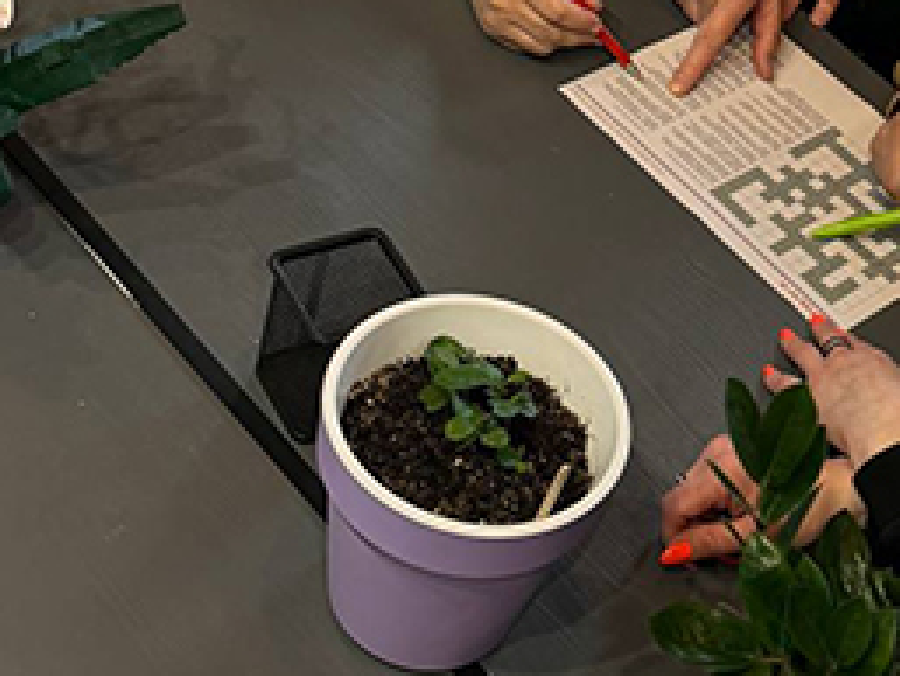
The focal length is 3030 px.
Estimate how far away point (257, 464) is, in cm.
176.1
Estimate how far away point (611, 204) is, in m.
1.964
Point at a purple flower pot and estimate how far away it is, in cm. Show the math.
Pixel: (425, 551)
Opposite edges: (393, 663), (520, 306)
Apparent size = √((520 - 393)² + (663 - 306)²) = 379 px
Actual size ≈ 20.6 cm
Distance from the camera = focal length · actual size / apparent size = 3030 · 20.6 / 379 = 164.7 cm
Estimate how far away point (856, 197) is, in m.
2.010
